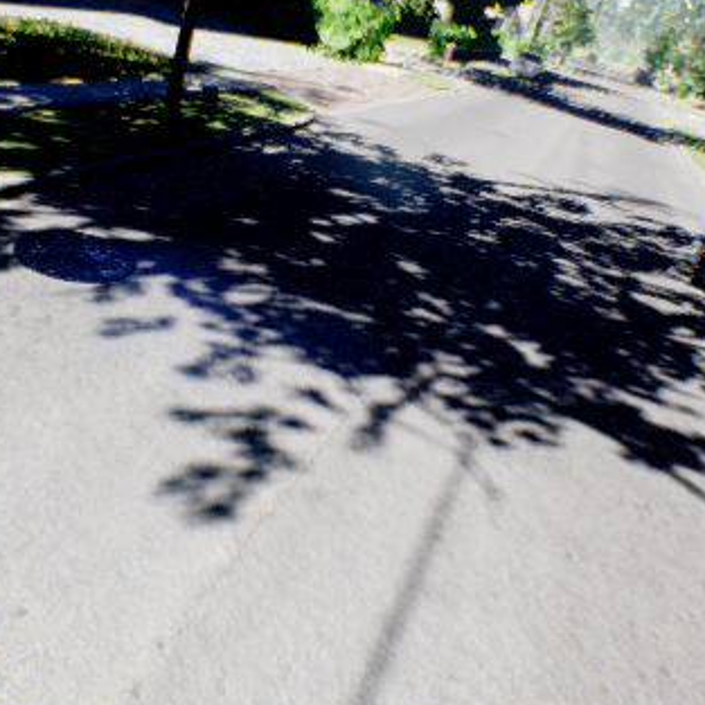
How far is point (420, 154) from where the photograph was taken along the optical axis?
1503cm

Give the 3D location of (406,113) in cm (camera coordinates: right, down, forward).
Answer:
(149, -665, 1930)

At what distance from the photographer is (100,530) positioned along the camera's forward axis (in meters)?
4.02

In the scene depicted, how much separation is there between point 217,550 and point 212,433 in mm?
1011

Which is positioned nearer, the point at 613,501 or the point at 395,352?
the point at 613,501

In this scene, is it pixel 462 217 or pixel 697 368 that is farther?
pixel 462 217

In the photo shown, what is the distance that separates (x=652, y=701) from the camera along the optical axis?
4313 millimetres

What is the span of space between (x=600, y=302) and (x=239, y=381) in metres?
5.93

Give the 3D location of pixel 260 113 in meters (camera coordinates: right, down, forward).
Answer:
(-1.86, -4.82, 13.80)

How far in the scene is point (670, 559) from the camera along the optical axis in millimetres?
5440

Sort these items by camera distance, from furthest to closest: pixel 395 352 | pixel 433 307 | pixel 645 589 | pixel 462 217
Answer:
pixel 462 217 > pixel 433 307 > pixel 395 352 > pixel 645 589

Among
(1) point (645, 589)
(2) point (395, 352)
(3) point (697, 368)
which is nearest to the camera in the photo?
(1) point (645, 589)

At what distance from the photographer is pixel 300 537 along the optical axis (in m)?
4.47

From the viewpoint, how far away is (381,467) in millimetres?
5284

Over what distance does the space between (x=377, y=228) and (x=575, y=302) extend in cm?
273

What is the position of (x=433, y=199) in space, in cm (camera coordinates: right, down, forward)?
(135, -264, 1208)

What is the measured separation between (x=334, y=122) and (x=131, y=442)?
12241 millimetres

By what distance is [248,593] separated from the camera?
13.1 ft

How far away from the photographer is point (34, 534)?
386 cm

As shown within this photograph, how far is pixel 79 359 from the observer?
5243 millimetres

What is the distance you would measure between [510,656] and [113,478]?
2392 mm

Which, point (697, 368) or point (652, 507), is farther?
point (697, 368)

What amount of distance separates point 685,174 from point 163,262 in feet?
70.4
